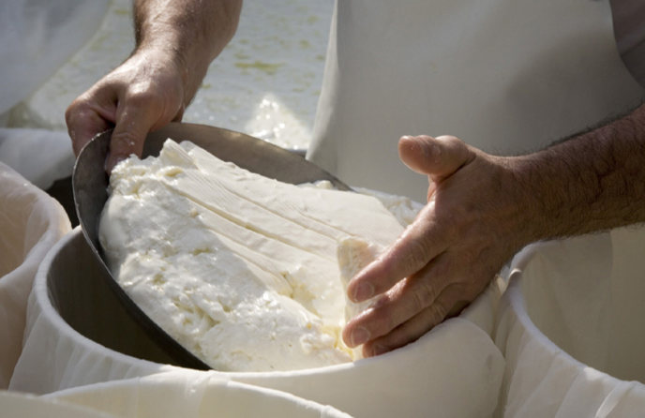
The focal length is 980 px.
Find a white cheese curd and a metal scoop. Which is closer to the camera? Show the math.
White cheese curd: pixel (237, 258), depth ≈ 66.9 cm
Metal scoop: pixel (153, 145), depth ≈ 81.8 cm
Comparison: 66.9 < 81.8
Answer: white cheese curd
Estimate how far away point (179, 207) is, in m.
0.699
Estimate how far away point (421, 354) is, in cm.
61.3
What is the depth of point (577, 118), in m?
0.942
